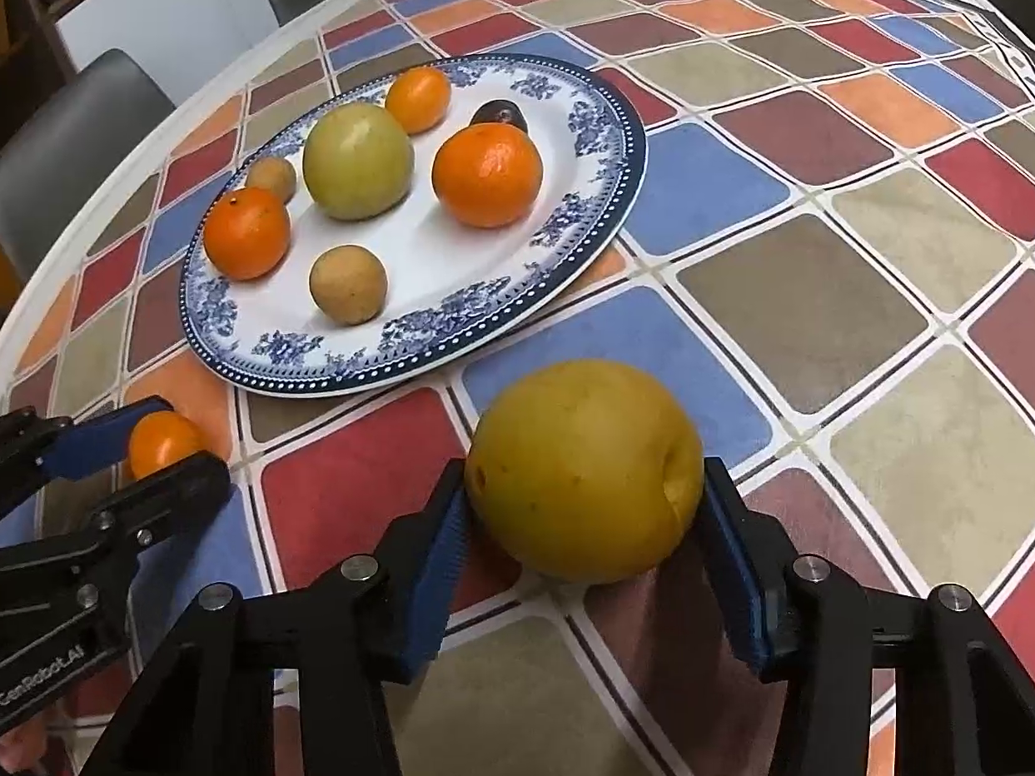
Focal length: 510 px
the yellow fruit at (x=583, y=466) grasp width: 47 mm
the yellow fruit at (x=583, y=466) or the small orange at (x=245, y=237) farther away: The small orange
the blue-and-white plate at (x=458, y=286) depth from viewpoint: 166 mm
